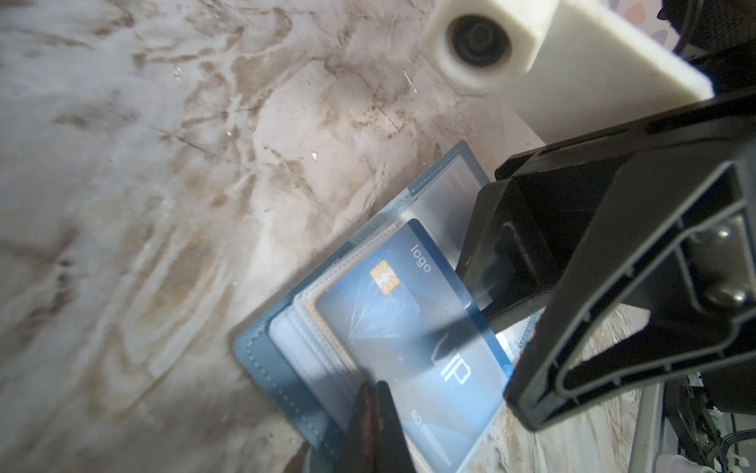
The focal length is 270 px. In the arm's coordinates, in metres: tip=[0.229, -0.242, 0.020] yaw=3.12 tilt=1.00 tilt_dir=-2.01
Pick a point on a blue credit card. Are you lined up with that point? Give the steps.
Blue credit card: at (408, 328)
Where the gripper would land if lowered vertically: (359, 394)
Gap right in the image ≈ 0.011 m
Gap up in the image ≈ 0.022 m
Image right, in the arm's axes = (cos(yaw), sin(yaw)) = (cos(3.12), sin(3.12)) = (-1.000, 0.022)
Image up, in the arm's axes = (-sin(yaw), cos(yaw)) = (-0.022, -1.000)
Move = gap right × image right + gap up × image up = 0.011 × (-1.000, 0.022) + 0.022 × (-0.022, -1.000) = (-0.011, -0.022) m
Target = tip + move = (0.229, -0.242) + (-0.011, -0.022) = (0.218, -0.264) m
Length of the move = √((-0.011)² + (-0.022)²) = 0.025 m
Lined up (within 0.02 m)? 0.025 ≥ 0.02, so no
